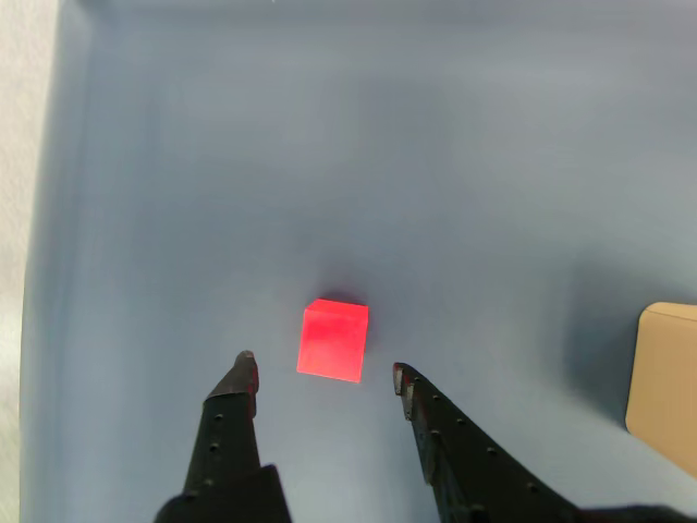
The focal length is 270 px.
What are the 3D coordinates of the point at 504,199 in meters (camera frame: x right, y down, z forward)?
(0.104, -0.039, 0.170)

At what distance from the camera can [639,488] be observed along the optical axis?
169 mm

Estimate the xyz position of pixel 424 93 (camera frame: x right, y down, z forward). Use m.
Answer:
(0.052, -0.105, 0.167)

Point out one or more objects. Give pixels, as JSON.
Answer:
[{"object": "dark blue-grey table cover", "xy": [457, 162]}]

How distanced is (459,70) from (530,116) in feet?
0.17

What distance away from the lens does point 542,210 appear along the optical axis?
17.0cm

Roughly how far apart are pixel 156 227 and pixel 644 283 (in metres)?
0.32

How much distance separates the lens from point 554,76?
163 mm

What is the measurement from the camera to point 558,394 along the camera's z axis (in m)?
0.17

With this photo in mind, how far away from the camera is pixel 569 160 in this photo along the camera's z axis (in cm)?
16.7

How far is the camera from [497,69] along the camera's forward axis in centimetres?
16.4

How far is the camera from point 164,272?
0.18 meters

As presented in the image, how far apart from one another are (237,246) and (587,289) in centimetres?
22.8

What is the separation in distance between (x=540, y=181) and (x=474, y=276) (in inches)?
2.85

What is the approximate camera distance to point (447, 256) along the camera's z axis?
0.17 meters
